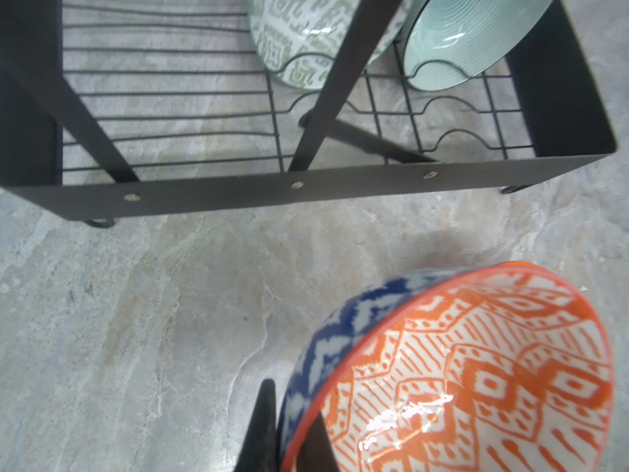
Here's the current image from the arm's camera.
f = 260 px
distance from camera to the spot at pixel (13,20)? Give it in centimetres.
Approximately 5.6 centimetres.
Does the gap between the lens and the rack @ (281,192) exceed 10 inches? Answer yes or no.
no
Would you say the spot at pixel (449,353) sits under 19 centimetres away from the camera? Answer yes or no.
yes
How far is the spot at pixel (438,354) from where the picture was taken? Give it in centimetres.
The camera is 12.7 centimetres from the spot at pixel (438,354).
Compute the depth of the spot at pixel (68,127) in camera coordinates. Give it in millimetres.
I'd say 87 millimetres.
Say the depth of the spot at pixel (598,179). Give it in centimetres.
33.8 centimetres from the camera.
